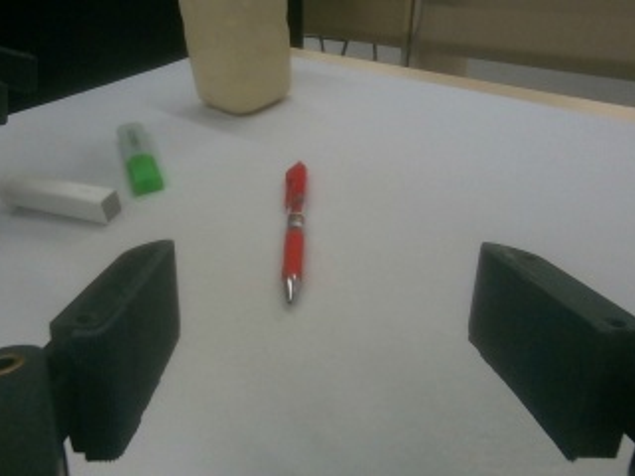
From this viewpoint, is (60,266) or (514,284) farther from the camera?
(60,266)

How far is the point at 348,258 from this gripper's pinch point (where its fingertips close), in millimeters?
146

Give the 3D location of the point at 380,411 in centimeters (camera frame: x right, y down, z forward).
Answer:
(2.6, 7.2, 18.1)

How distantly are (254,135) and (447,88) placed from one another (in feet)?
0.73

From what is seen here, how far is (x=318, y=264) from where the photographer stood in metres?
0.25

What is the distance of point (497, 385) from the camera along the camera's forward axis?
19.0cm

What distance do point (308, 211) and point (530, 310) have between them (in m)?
0.22

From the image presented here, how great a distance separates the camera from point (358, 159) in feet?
1.16

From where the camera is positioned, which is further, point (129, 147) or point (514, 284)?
point (129, 147)

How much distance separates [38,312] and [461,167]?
0.30m

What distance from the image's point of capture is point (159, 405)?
18.2 centimetres

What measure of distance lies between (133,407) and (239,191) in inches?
10.10

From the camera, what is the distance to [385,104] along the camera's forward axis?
445 mm

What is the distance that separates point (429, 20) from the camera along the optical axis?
156.7 cm

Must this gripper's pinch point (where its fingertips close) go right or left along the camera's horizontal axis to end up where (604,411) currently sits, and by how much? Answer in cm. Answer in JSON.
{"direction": "right", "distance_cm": 4.5}

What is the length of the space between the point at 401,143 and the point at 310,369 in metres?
0.24

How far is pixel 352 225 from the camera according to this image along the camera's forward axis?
28.4 centimetres

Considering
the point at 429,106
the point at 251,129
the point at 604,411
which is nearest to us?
the point at 604,411

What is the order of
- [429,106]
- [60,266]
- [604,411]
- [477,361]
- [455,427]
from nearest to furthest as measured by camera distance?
[604,411] → [455,427] → [477,361] → [60,266] → [429,106]

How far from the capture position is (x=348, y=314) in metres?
0.22

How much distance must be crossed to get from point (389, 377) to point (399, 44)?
64.18 inches

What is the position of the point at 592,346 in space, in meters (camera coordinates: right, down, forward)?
(0.043, 0.017, 0.070)

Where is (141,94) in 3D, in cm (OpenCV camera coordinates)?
(-20.9, -17.1, 49.7)

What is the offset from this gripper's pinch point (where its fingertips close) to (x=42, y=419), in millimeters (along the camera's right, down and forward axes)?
(-33, 15, -64)

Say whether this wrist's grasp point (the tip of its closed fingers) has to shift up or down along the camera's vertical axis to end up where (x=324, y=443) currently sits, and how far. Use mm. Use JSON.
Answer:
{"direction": "down", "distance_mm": 75}

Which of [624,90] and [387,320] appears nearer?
[387,320]

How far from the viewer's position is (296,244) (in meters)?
0.25
